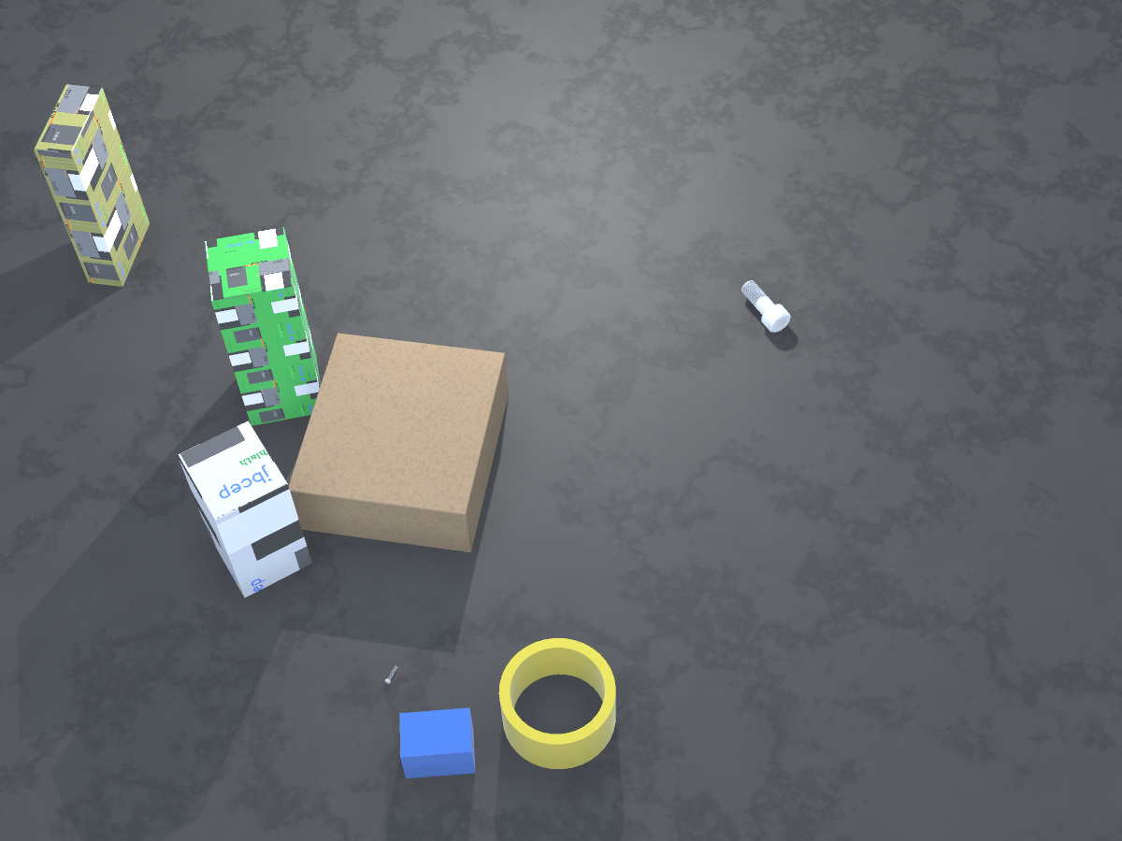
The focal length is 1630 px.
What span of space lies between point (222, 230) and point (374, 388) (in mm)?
316

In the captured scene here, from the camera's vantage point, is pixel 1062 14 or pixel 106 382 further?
pixel 1062 14

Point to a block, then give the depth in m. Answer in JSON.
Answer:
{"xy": [437, 743], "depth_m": 1.289}

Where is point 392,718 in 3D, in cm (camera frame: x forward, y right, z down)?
(134.8, -13.9, 24.6)

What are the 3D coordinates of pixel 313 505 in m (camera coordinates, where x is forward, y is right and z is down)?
(1.416, -0.214, 0.073)

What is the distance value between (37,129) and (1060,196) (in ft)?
3.54

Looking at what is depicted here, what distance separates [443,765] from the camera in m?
1.30

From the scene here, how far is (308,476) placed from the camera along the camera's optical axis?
141.3 cm

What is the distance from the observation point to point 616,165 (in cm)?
170.3

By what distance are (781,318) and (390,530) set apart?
1.395 ft

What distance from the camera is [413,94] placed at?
1774mm

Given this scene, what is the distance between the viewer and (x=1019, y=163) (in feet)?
5.54

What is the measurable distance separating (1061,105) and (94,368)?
1033 mm

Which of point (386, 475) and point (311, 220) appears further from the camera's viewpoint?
point (311, 220)

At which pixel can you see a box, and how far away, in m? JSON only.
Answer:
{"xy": [93, 184], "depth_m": 1.529}

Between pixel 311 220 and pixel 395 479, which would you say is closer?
pixel 395 479

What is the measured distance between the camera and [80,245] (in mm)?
1584

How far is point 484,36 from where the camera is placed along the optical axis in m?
1.82

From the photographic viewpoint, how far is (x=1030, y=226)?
163.7 cm
